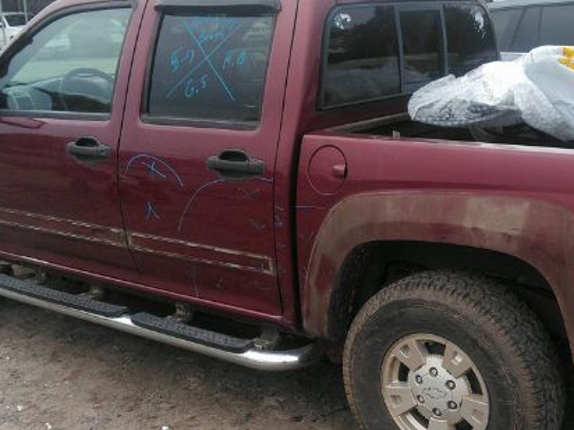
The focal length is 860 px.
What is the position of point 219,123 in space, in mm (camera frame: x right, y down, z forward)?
(-265, -367, 3527)

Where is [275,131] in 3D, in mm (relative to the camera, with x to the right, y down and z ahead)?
(-41, -314, 3297)

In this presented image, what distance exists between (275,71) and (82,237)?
1.38 meters

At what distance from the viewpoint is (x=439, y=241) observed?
9.39 feet

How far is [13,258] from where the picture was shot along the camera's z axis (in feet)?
15.3

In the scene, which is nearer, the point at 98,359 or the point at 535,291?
the point at 535,291

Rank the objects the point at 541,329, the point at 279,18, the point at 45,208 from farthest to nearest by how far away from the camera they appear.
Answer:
the point at 45,208 → the point at 279,18 → the point at 541,329

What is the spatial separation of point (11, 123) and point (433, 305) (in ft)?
8.07

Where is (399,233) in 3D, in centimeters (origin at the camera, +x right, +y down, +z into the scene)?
(39, 6, 296)

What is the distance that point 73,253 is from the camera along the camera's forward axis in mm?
4286

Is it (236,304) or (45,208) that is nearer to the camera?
(236,304)

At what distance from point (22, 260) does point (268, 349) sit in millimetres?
1679

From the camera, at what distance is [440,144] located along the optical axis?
2878 mm

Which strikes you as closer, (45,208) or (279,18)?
(279,18)

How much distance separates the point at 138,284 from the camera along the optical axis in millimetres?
4022

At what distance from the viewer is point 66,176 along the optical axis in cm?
412

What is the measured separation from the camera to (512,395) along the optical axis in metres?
2.78

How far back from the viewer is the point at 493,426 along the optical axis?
286 cm

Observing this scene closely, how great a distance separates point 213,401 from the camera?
13.3 feet

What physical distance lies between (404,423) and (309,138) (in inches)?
43.6

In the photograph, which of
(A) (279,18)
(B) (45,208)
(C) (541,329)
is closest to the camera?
(C) (541,329)

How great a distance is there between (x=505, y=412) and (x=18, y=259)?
280 centimetres

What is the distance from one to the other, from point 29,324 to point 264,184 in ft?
7.83
